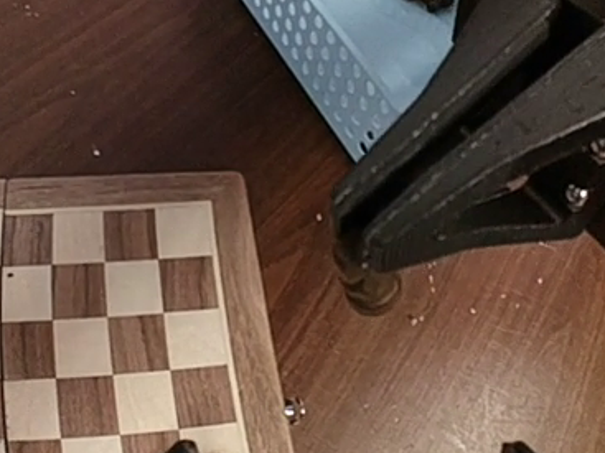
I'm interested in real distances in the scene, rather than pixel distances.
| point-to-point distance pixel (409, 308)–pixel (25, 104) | 29.2cm |
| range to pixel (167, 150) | 35.5cm |
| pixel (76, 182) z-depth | 30.4cm |
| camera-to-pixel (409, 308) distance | 34.4cm |
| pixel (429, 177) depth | 12.0cm |
